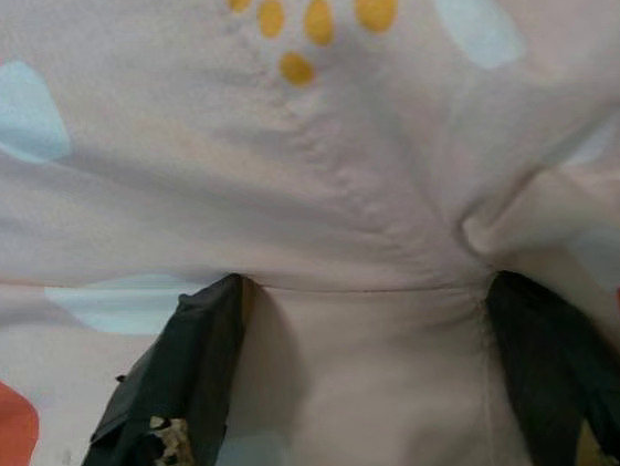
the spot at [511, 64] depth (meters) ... 0.071
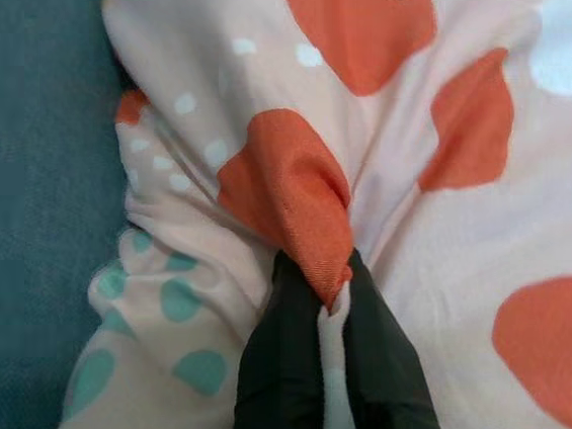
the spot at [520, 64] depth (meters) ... 0.109
